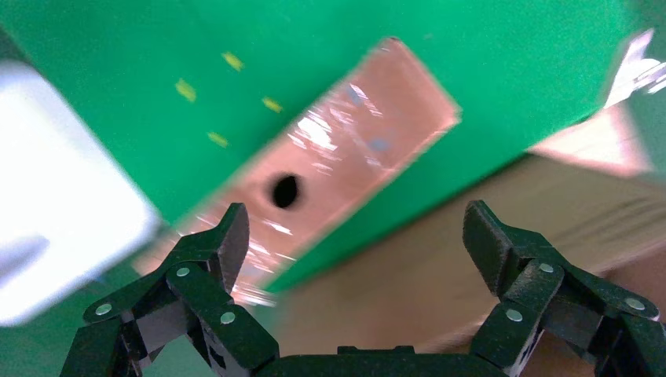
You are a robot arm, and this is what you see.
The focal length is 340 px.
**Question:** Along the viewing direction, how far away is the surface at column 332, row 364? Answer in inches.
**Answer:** Roughly 2.7 in

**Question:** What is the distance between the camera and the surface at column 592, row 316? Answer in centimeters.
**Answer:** Roughly 9.2 cm

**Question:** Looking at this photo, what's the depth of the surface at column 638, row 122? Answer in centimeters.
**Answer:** Roughly 34.3 cm

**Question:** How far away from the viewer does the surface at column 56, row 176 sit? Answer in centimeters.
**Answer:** Roughly 41.9 cm

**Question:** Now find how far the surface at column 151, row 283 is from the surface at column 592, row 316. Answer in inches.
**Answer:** Roughly 4.8 in

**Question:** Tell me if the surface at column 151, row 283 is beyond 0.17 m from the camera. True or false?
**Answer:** False

